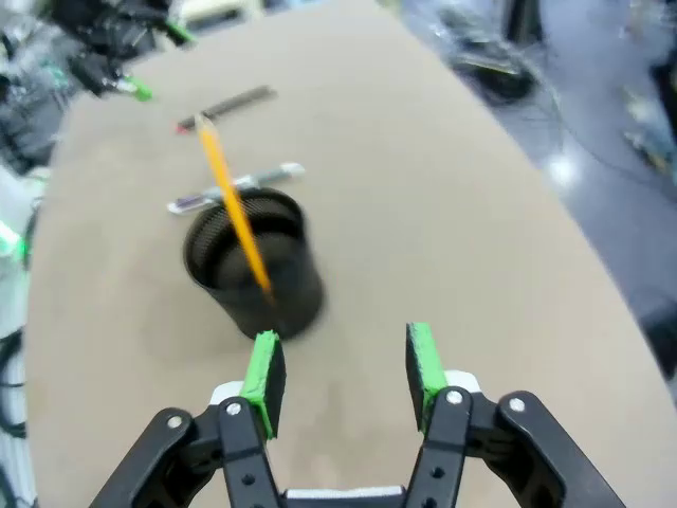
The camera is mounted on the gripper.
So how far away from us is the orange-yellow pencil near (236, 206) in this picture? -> I'd say 22.9 centimetres.
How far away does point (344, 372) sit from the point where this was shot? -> Roughly 28.8 centimetres.
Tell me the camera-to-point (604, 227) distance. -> That's 130.5 centimetres.
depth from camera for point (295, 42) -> About 54.3 centimetres from the camera.
